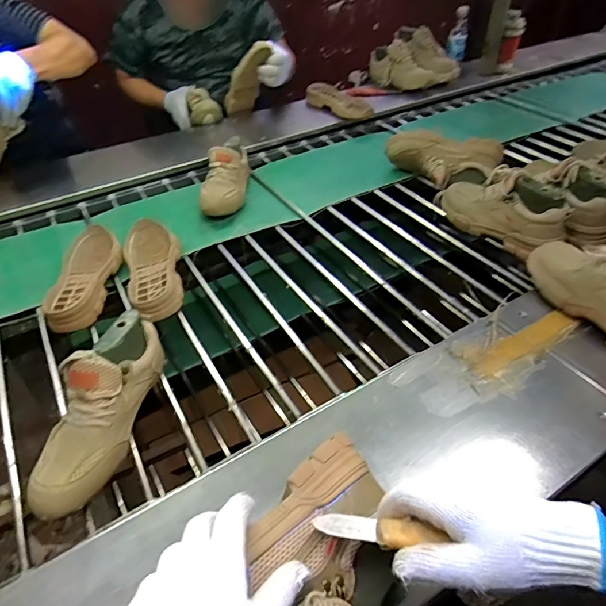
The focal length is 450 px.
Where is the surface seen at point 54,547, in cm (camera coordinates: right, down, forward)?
(-39.4, 38.7, 70.6)

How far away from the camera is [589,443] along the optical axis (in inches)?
21.61

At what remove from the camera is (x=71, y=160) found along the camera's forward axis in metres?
1.450

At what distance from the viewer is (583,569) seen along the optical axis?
31.5 centimetres

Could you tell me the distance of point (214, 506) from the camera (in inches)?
19.72

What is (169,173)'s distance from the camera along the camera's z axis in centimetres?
116.3

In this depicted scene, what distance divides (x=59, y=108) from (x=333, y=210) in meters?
1.163

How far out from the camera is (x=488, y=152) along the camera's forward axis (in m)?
1.032

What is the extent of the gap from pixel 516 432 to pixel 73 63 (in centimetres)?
122.2

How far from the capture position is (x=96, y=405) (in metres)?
0.541

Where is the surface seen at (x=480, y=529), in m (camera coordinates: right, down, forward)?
(0.134, 0.171, 0.337)

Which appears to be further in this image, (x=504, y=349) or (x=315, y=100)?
(x=315, y=100)

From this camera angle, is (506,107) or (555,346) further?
(506,107)

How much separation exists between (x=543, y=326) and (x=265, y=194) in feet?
2.257

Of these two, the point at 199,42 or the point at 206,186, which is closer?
the point at 206,186

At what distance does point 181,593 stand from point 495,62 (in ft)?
5.888

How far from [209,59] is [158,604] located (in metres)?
1.547

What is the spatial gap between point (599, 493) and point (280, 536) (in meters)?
1.227

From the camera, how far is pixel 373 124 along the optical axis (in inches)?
54.47

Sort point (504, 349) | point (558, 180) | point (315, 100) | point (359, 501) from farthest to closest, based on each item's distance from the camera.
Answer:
point (315, 100)
point (558, 180)
point (504, 349)
point (359, 501)

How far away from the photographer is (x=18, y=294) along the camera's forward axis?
32.59 inches

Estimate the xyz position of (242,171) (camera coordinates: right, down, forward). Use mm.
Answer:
(-141, -309, 1050)

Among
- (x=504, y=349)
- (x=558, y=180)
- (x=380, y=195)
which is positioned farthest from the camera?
(x=380, y=195)
